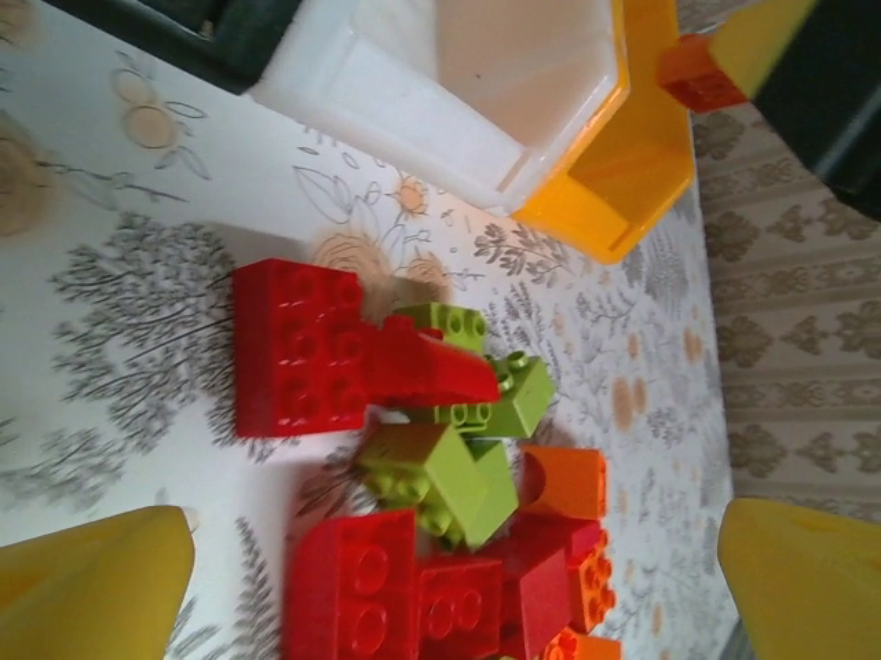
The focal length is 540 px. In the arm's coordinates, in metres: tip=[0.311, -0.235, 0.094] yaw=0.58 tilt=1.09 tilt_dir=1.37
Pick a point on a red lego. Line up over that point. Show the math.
Red lego: at (350, 580)
Going straight down, the gripper lands at: (212, 506)
Error right in the picture ≈ 0.030 m
Error up in the picture ≈ -0.021 m
Picture right, in the arm's axes = (cos(yaw), sin(yaw)) = (cos(0.58), sin(0.58)) = (0.836, 0.548)
Picture up, in the arm's axes = (-sin(yaw), cos(yaw)) = (-0.548, 0.836)
Move = error right * picture right + error up * picture up = 0.030 * (0.836, 0.548) + (-0.021) * (-0.548, 0.836) = (0.037, -0.001) m
New position = tip + move = (0.311, -0.235) + (0.037, -0.001) = (0.348, -0.236) m
Length of the move = sqrt(0.037^2 + (-0.001)^2) = 0.037 m
Lined up already (within 0.02 m)? 0.037 >= 0.02, so no
